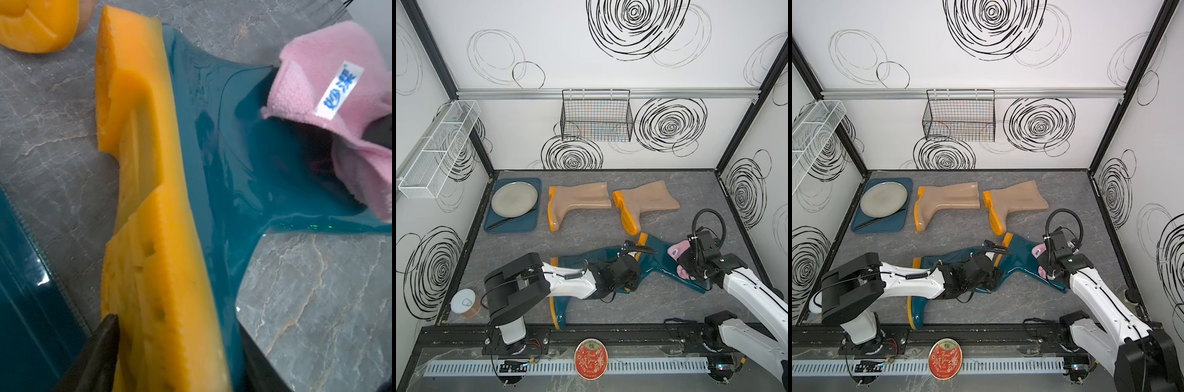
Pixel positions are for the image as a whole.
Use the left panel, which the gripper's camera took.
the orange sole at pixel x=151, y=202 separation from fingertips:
5.4 cm
